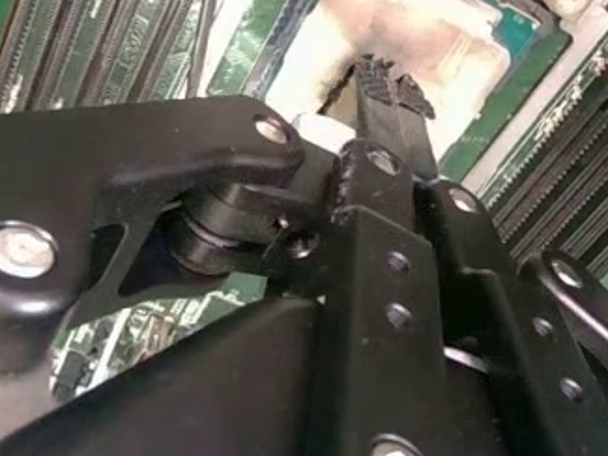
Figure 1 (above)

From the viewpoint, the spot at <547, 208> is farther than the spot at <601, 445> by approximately 10 cm.
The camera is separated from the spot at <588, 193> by 18 cm.
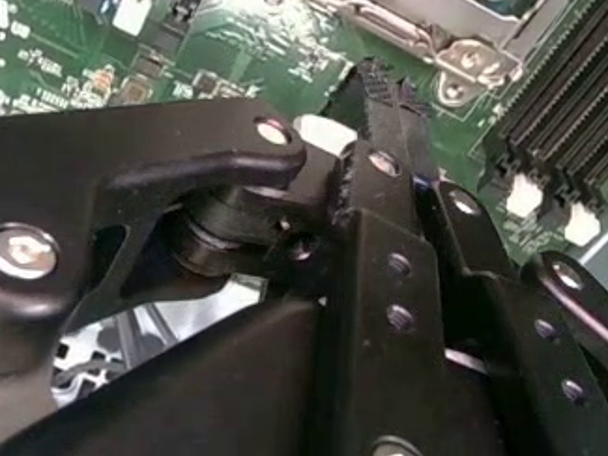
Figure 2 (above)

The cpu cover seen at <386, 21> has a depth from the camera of 18 cm.
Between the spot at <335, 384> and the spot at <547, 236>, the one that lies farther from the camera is the spot at <547, 236>.
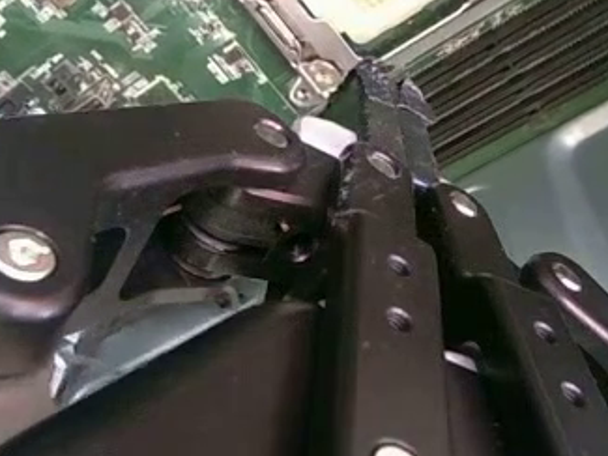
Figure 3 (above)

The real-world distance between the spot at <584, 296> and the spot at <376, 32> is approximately 15 cm.
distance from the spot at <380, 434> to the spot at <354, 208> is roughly 4 cm
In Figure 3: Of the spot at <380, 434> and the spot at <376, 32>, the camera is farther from the spot at <376, 32>.
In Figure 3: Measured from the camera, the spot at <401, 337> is 8 cm away.
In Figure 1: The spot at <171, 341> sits 22 cm from the camera.
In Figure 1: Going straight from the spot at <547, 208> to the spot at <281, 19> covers 8 cm.
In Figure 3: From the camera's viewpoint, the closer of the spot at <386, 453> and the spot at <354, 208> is the spot at <386, 453>.
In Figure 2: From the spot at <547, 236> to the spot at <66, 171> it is 18 cm.
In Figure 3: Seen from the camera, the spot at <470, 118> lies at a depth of 26 cm.
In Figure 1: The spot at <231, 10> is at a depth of 16 cm.
